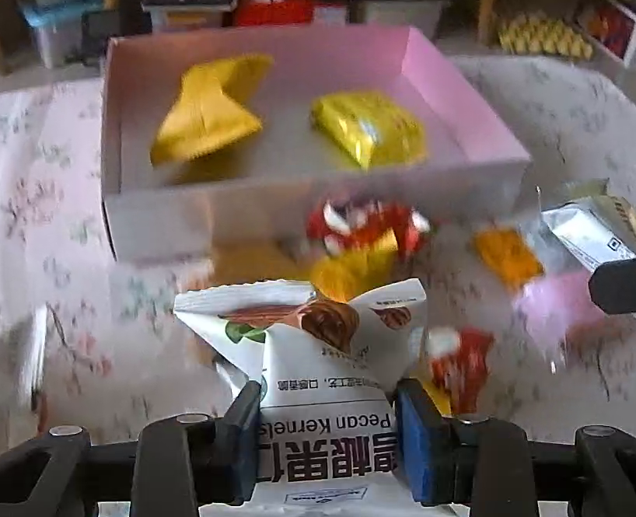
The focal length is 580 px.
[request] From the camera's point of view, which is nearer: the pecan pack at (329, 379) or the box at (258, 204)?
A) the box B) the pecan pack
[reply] B
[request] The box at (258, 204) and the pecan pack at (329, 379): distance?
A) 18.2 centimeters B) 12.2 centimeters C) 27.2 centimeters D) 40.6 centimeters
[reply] A
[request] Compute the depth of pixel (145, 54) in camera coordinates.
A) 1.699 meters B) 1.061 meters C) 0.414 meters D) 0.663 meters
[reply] C
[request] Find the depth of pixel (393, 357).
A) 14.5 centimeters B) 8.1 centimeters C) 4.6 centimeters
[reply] A
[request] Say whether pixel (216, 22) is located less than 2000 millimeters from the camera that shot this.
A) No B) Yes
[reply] B
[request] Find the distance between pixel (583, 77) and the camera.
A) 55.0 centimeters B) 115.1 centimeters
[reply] A
